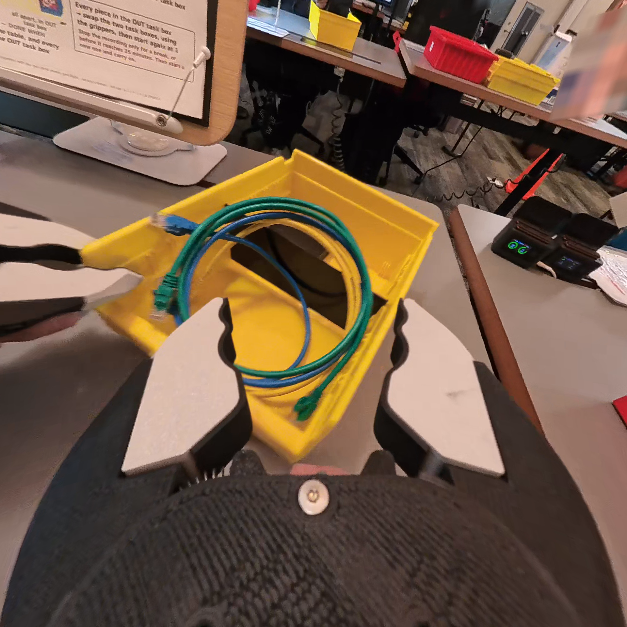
Pixel x=37, y=197 sits 0.34 m from the camera.
The camera sees pixel x=537, y=19 at a depth of 2.23 m.
From the look of it, pixel x=19, y=124 is 0.41 m from the camera.
The z-distance from the camera to pixel x=21, y=513 is 0.17 m.
The depth of pixel x=412, y=461 is 0.07 m.
